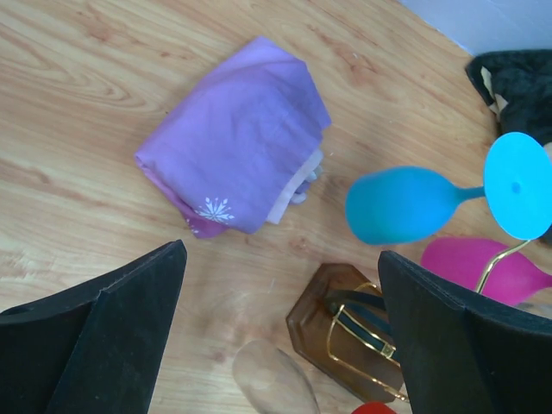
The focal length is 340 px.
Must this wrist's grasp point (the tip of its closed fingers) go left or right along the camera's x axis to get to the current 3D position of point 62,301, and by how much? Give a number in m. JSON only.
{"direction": "left", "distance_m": 0.053}

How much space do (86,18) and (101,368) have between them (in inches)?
16.02

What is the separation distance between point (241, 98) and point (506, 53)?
520 mm

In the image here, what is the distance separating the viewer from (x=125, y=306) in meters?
0.094

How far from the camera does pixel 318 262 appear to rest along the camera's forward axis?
1.509ft

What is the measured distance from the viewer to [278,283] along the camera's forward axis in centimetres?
43.4

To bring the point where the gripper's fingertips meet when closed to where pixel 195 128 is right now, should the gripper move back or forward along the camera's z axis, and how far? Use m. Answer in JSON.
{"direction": "forward", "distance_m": 0.194}

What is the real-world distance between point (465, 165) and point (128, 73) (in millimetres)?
547

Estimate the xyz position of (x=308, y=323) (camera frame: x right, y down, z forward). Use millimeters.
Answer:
(35, 145, 431)

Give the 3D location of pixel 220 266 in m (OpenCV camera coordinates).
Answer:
(-0.073, 0.068, 0.405)

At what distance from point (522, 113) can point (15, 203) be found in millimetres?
725

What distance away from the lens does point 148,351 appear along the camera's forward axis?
11.1 centimetres

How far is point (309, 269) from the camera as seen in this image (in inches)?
17.86

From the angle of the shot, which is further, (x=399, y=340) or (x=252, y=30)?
(x=252, y=30)

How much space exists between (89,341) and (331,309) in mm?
382

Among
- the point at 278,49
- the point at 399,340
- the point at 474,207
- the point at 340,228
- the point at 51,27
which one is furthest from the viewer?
the point at 474,207

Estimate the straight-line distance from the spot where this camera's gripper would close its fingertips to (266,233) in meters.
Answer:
0.283

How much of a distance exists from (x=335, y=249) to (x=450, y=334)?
39.0 cm

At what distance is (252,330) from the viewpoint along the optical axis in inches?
16.40

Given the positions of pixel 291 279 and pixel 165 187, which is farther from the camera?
pixel 291 279

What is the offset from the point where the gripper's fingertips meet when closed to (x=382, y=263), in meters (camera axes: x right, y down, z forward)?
(0.044, 0.004, -0.006)

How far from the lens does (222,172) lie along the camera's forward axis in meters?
0.357

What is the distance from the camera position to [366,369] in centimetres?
45.2

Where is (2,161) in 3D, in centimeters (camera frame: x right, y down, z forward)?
(-27.1, -4.7, 32.3)

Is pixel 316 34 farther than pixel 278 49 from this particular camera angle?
Yes

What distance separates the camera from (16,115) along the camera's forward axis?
0.331 m

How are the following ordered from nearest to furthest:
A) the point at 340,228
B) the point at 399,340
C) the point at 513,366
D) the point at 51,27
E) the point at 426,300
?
1. the point at 513,366
2. the point at 426,300
3. the point at 399,340
4. the point at 51,27
5. the point at 340,228
